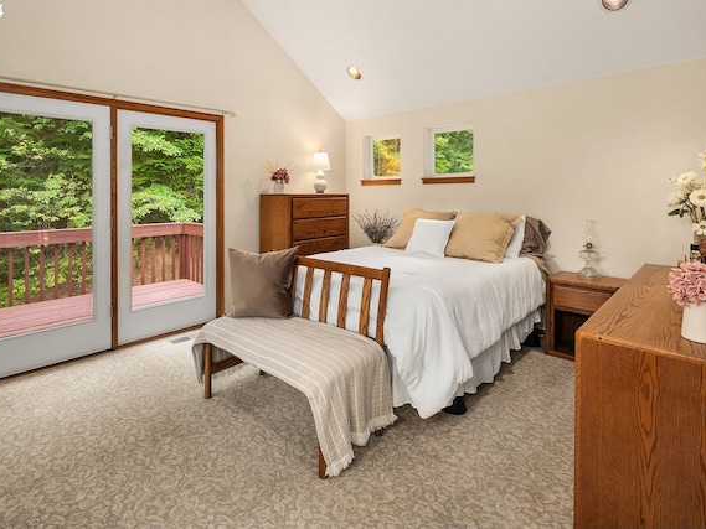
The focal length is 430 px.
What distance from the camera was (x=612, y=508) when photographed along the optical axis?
1374 mm

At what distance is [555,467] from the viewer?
6.44ft

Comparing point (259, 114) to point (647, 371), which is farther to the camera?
point (259, 114)

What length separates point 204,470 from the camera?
1934mm

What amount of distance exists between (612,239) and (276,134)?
3.28 metres

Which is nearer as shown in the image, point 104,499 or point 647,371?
point 647,371

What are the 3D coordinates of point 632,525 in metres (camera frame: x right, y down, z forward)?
(0.86, 0.80, 1.34)

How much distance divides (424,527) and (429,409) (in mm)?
645

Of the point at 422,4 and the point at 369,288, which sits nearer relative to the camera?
the point at 369,288

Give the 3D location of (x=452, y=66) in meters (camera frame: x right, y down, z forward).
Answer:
(0.89, -1.79, 3.90)

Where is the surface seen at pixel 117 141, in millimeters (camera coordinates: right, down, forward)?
(-1842, -959, 3321)

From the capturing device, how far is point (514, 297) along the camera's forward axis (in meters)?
3.06

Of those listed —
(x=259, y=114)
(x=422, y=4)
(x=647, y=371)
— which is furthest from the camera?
(x=259, y=114)

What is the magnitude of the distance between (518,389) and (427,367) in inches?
34.3

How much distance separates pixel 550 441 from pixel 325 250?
2884 mm

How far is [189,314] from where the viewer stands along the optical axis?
3.94m

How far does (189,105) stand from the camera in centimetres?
374

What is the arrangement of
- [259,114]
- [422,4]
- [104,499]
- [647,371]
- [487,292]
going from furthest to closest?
[259,114], [422,4], [487,292], [104,499], [647,371]

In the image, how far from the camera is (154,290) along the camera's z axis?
146 inches

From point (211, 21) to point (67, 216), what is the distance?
2127mm

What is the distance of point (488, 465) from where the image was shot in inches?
78.1

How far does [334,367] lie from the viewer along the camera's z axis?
195 centimetres

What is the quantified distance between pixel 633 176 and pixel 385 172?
2.52 m
